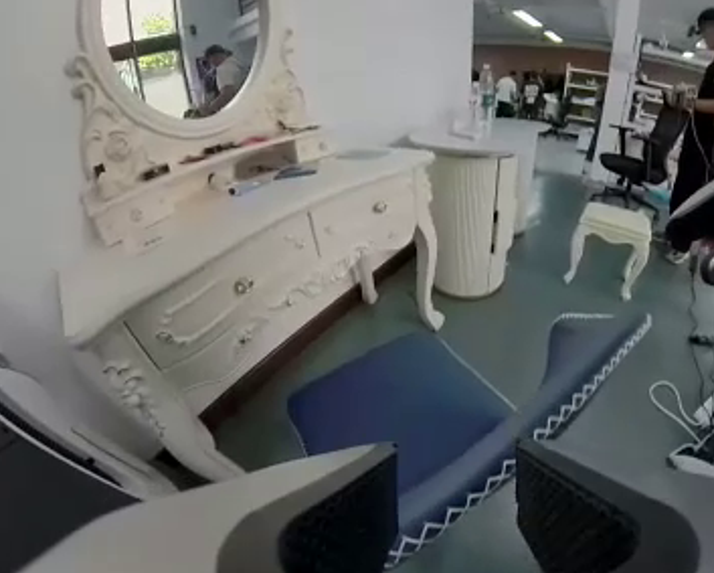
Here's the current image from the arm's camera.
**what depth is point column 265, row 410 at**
3.8 feet

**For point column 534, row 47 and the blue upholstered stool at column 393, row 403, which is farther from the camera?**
Point column 534, row 47

